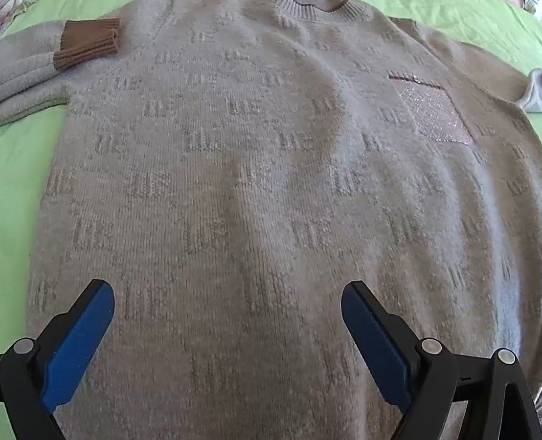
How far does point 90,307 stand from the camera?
0.086 meters

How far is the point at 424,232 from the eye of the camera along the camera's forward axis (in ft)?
0.570

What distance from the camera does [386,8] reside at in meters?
0.358

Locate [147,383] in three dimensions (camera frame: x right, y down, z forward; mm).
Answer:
(-55, 79, 118)

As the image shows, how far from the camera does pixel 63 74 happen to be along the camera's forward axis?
0.214 metres

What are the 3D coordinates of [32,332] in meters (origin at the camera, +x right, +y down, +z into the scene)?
(-0.126, 0.066, 0.117)

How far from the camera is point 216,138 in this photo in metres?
0.196

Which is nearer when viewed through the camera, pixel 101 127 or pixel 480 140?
pixel 101 127

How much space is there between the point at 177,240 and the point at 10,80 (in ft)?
0.800

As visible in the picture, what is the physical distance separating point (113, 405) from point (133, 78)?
246mm

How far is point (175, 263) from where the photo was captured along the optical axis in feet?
0.495

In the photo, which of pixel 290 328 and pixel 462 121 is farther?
pixel 462 121

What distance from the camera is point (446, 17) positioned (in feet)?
1.220

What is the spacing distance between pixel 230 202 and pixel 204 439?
0.128 meters

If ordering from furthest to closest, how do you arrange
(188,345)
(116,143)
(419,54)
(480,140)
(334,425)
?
1. (419,54)
2. (480,140)
3. (116,143)
4. (188,345)
5. (334,425)

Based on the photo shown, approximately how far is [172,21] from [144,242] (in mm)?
255

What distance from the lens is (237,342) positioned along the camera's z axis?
13.1 cm

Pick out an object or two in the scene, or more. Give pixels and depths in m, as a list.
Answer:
- brown cuff (86, 42): 0.214 m
- beige knit sweater (271, 183): 0.181 m
